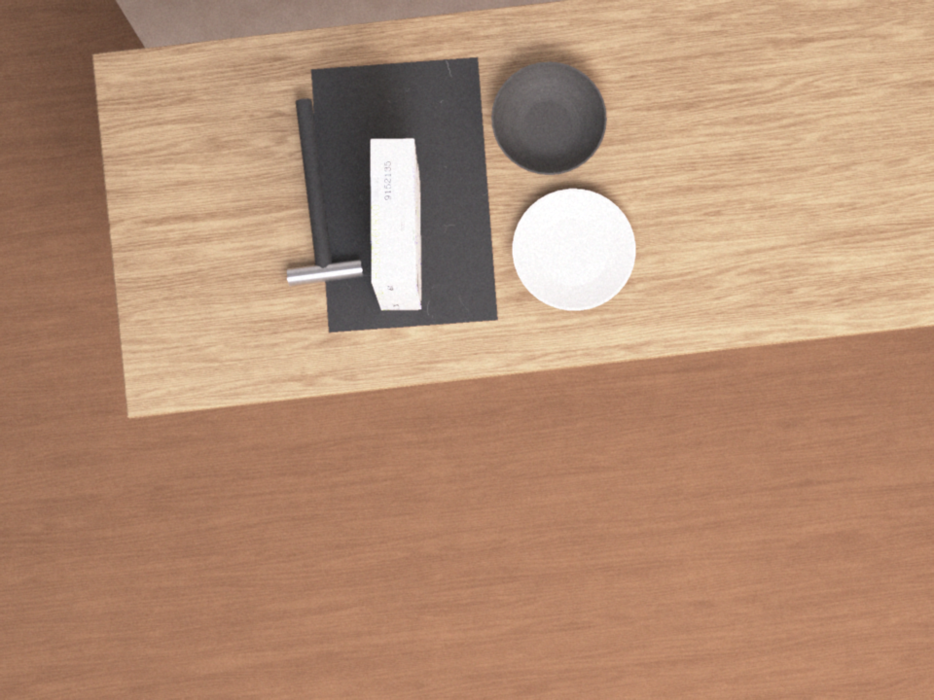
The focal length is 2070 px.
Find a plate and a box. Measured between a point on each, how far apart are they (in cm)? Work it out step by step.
Plate: at (574, 249), depth ≈ 308.9 cm
Box: at (395, 224), depth ≈ 280.1 cm
Offset in the image plane ≈ 25.7 cm
Depth offset = 308.9 − 280.1 = 28.8 cm
Distance = √(offset in the image plane² + depth offset²) = √(25.7² + 28.8²) = 38.6 cm
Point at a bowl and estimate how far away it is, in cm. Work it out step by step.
Location: (549, 118)
Edges: (491, 118), (606, 118)
Apparent size = 606 − 491 = 115 px
Physical size ≈ 17.1 cm
Depth = focal length × physical size / apparent size = 2070 × 17.1 / 115 = 307.8 cm
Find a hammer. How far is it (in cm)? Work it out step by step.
Location: (317, 211)
Edges: (302, 99), (325, 281)
Apparent size = √((325 − 302)² + (281 − 99)²) = 183 px
Physical size ≈ 27.5 cm
Depth = focal length × physical size / apparent size = 2070 × 27.5 / 183 = 311.1 cm
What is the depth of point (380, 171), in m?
2.809
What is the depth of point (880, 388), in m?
3.903
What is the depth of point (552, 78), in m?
3.102
